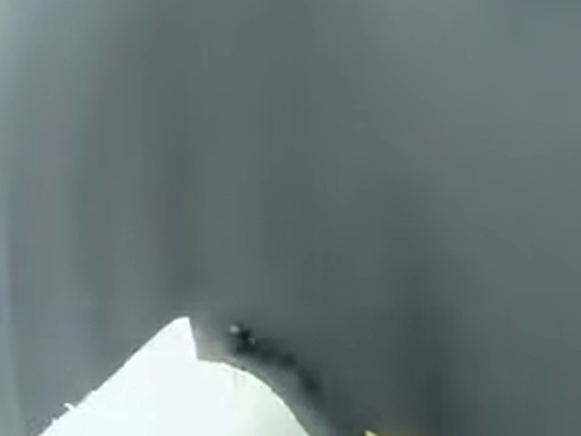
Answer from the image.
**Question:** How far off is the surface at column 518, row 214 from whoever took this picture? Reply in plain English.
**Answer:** From the viewpoint of this photo, the surface at column 518, row 214 is 0.170 metres away.

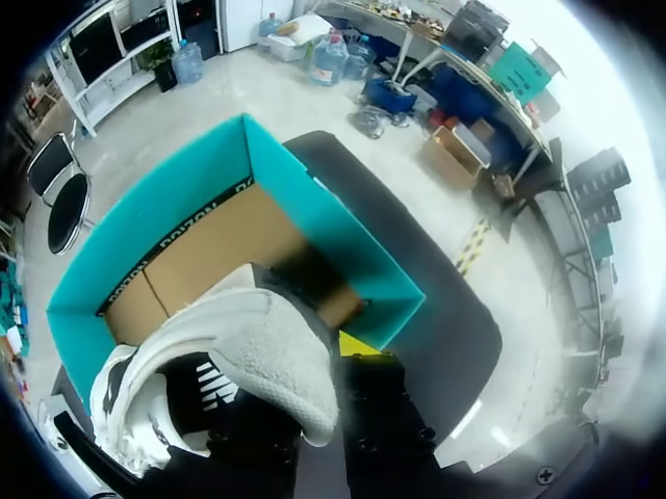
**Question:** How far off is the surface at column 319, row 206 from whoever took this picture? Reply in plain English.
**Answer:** From the viewpoint of this photo, the surface at column 319, row 206 is 0.235 metres away.

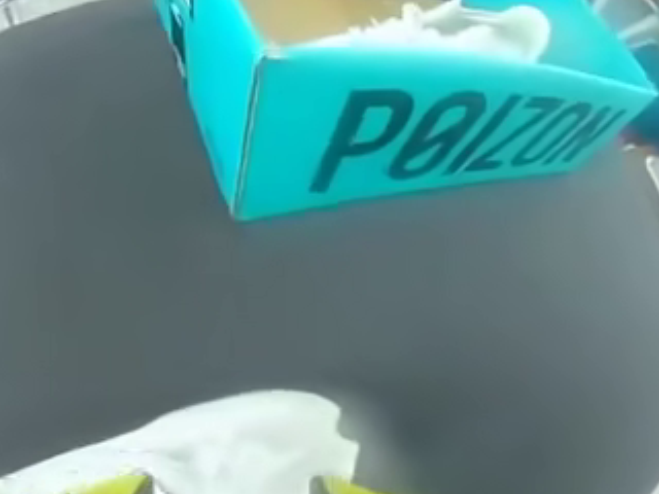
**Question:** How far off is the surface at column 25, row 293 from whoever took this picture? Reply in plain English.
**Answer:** From the viewpoint of this photo, the surface at column 25, row 293 is 0.244 metres away.

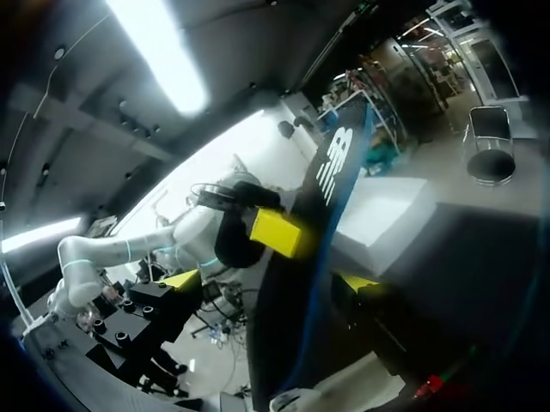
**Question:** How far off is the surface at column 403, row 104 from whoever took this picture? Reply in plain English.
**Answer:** From the viewpoint of this photo, the surface at column 403, row 104 is 2.439 metres away.

